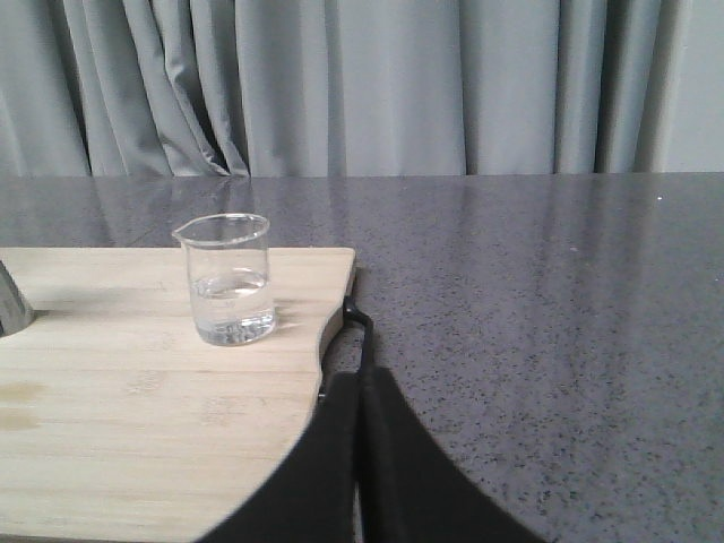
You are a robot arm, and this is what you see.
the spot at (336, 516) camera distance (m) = 0.067
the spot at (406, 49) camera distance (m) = 0.684
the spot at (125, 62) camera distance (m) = 0.731
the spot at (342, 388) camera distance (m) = 0.104
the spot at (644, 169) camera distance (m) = 0.718
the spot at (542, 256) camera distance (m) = 0.458
